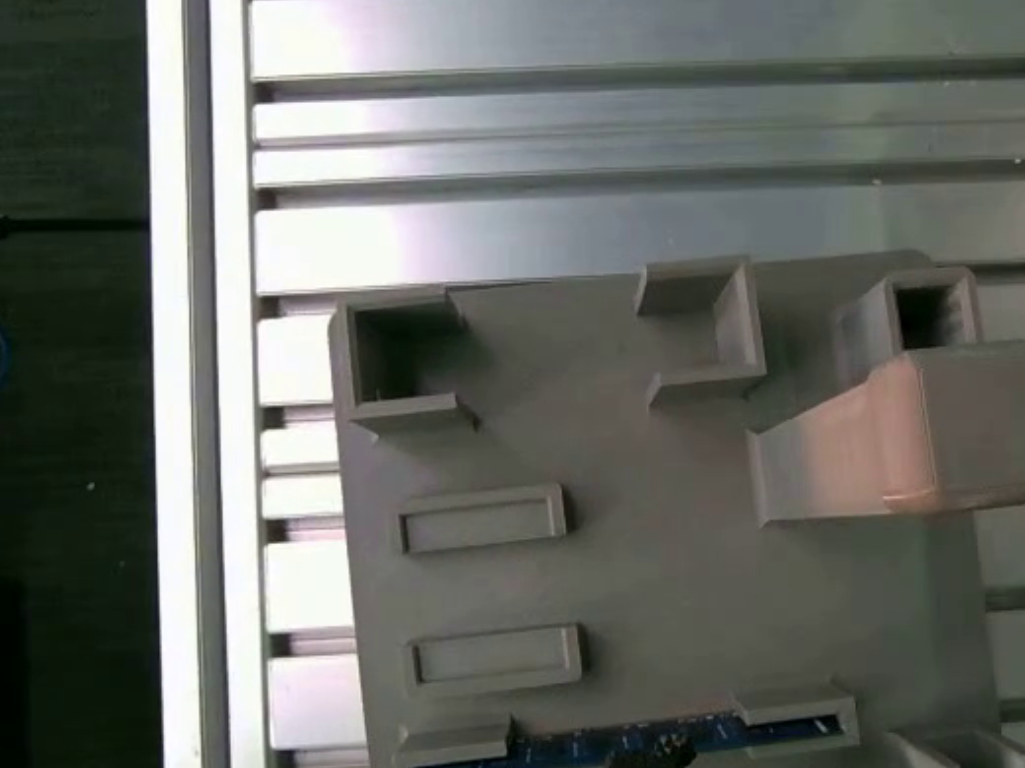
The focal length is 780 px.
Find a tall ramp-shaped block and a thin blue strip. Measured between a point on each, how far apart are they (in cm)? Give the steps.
Tall ramp-shaped block: pixel (915, 436), depth ≈ 13.5 cm
Thin blue strip: pixel (558, 749), depth ≈ 24.9 cm
Offset in the image plane ≈ 11.5 cm
Depth offset = 24.9 - 13.5 = 11.4 cm
Distance = sqrt(offset in the image plane^2 + depth offset^2) = sqrt(11.5^2 + 11.4^2) = 16.2 cm
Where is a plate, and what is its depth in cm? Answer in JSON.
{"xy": [759, 625], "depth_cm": 26.8}
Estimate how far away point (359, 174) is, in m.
0.280
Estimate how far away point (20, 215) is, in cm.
106.2
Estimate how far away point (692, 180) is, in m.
0.283
